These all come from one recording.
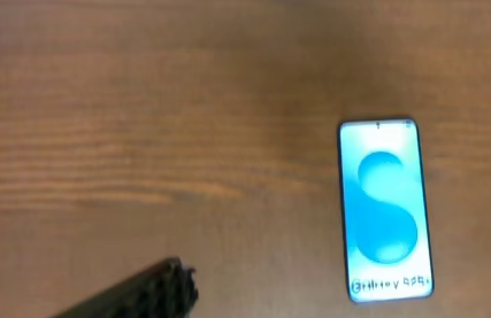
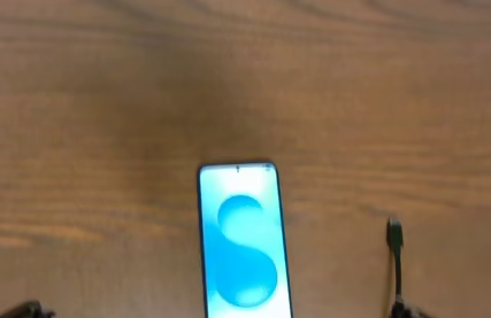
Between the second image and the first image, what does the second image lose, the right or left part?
Left.
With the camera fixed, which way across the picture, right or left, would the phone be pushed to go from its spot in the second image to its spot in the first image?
Right.
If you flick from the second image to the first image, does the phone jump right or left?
Right.
